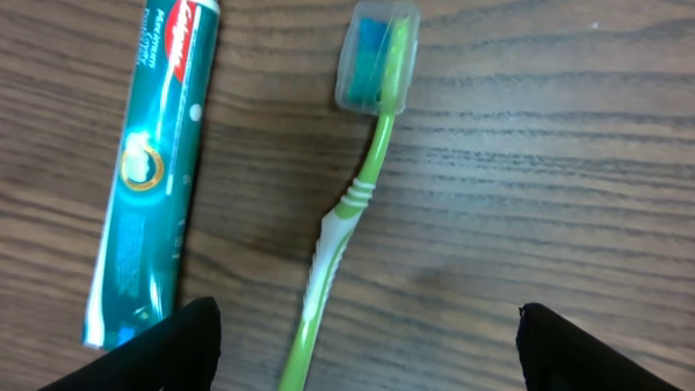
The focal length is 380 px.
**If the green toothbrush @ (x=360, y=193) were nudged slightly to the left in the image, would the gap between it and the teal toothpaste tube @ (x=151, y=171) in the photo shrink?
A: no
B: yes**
B: yes

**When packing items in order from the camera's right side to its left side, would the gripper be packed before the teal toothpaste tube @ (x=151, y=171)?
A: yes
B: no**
A: yes

